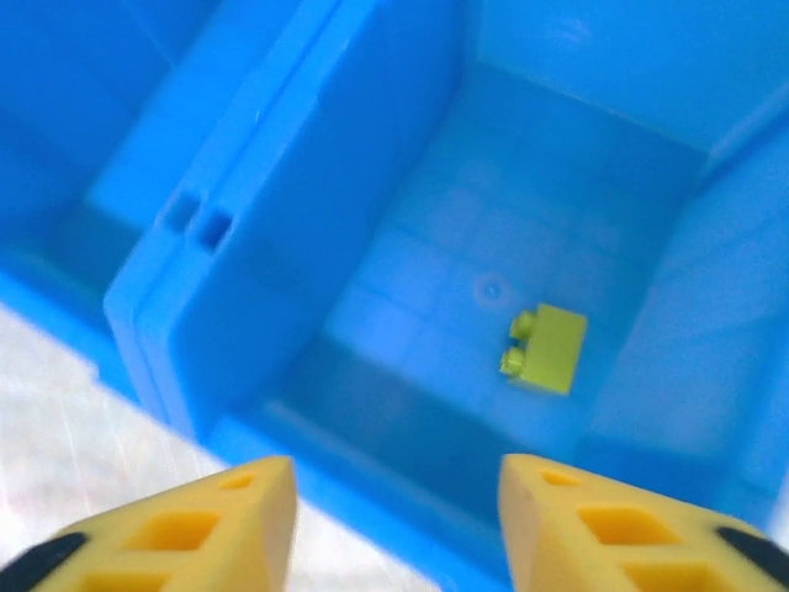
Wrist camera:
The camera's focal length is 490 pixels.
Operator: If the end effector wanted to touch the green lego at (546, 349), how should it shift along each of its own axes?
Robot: right 61 mm / down 31 mm / forward 95 mm
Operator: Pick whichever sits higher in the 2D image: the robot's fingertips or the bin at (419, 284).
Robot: the bin at (419, 284)
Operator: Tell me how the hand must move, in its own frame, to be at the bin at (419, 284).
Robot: right 13 mm / down 24 mm / forward 143 mm
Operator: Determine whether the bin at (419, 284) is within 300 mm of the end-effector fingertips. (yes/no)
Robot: yes
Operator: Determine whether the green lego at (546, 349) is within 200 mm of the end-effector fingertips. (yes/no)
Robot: yes
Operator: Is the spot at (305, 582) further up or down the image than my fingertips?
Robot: down
